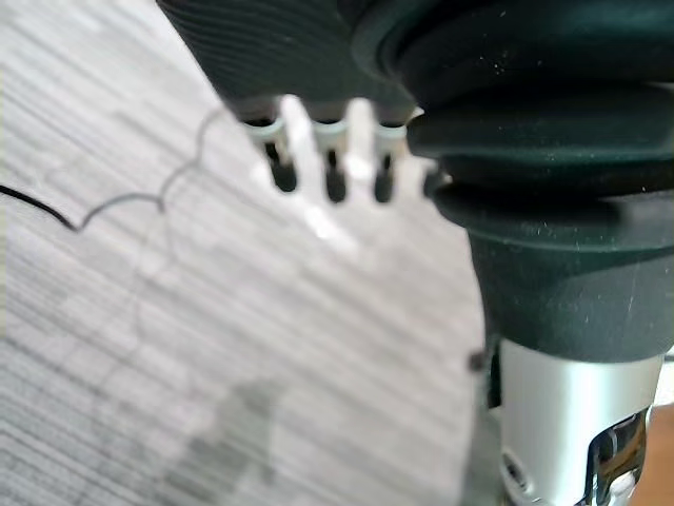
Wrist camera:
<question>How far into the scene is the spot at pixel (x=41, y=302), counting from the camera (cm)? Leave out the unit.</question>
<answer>47.8</answer>
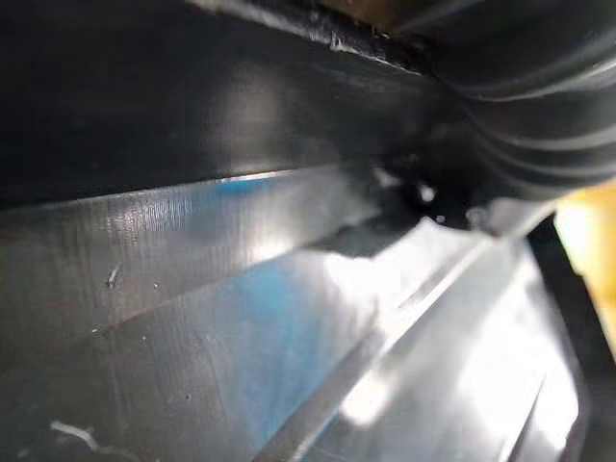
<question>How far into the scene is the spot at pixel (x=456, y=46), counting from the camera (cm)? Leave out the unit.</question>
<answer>6.8</answer>
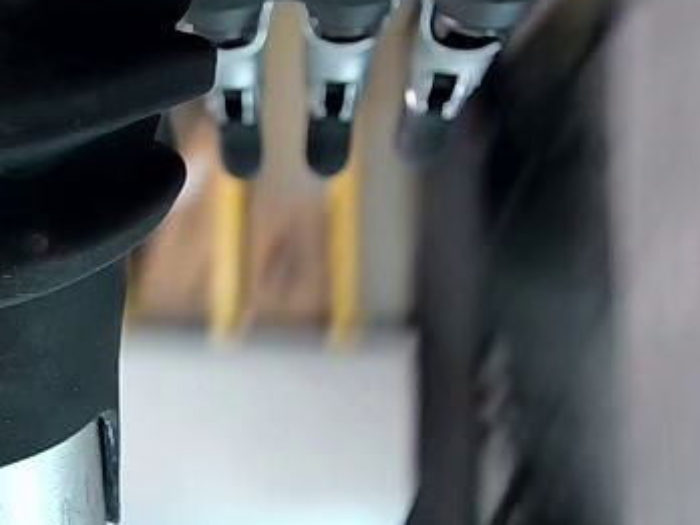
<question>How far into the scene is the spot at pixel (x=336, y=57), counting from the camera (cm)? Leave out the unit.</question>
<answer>14.6</answer>
